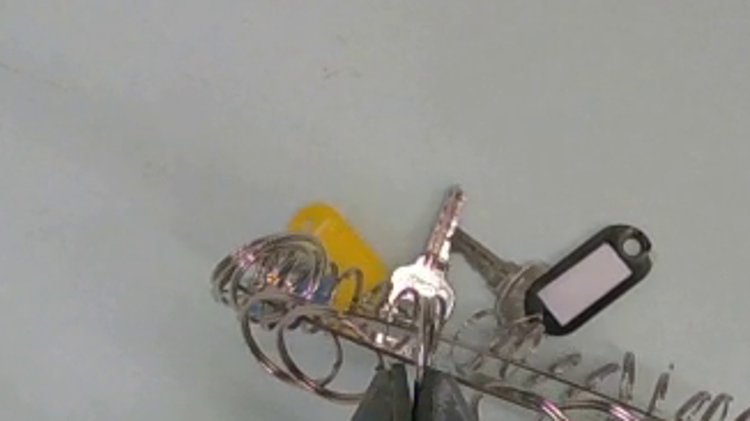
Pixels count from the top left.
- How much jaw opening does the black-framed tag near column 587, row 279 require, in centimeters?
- 2.1 cm
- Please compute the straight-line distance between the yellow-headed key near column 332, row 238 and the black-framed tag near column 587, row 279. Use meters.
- 0.089 m
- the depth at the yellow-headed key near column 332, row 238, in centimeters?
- 31.3 cm
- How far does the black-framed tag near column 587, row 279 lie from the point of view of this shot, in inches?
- 11.9 in
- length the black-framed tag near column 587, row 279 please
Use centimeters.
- 4.6 cm
